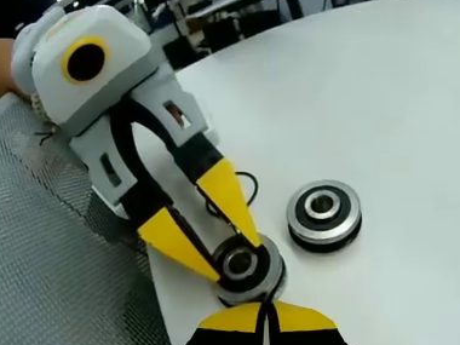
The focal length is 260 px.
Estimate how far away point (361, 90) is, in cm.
24.9
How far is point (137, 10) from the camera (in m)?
3.68
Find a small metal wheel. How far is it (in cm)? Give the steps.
Location: (325, 210)
Endpoints: (287, 216), (361, 216)
Apparent size = 361 - 287 = 74 px
Real size ≈ 4.1 cm
Depth = focal length · real size / apparent size = 260 · 4.1 / 74 = 14.4 cm
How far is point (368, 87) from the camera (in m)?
0.25
